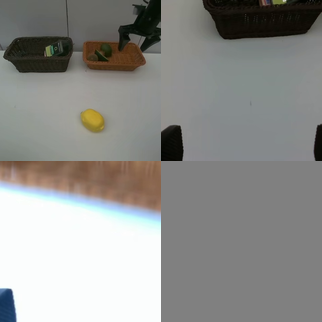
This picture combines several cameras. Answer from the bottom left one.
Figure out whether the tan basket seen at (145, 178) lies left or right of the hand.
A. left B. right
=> B
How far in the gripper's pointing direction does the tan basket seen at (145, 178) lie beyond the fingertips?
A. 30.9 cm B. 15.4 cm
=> B
